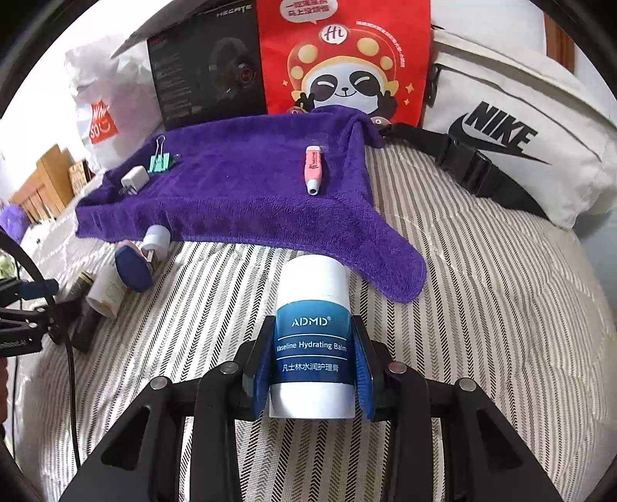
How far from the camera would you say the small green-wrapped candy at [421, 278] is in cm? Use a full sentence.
I can't spot any small green-wrapped candy.
Say the depth of the striped bedcover at [482, 309]. I need it in cm. Use a full sentence.
The striped bedcover at [482, 309] appears at a camera distance of 12.5 cm.
Need to know the nearer one: point [427, 171] or point [372, 424]. Use a full sentence.
Of point [427, 171] and point [372, 424], the one in front from the camera's view is point [372, 424].
